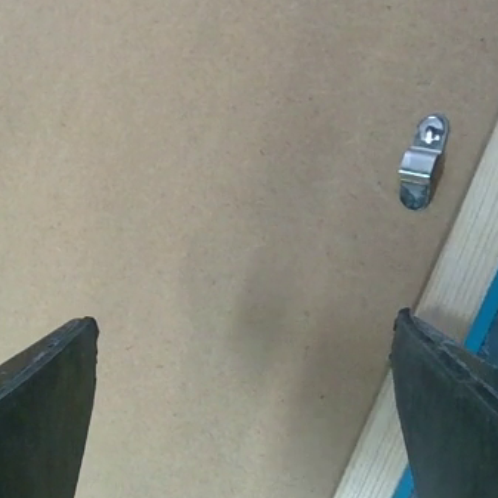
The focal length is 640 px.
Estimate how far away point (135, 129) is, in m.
0.211
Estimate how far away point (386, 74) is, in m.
0.164
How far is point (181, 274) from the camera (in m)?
0.198
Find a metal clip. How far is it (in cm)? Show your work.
Location: (421, 160)
Endpoints: (407, 208), (437, 113)
Span in pixels = sqrt((437 - 407)**2 + (208 - 113)**2) = 100 px
True span ~ 2.4 cm
Depth = focal length * true span / span in pixels = 640 * 2.4 / 100 = 15.4 cm
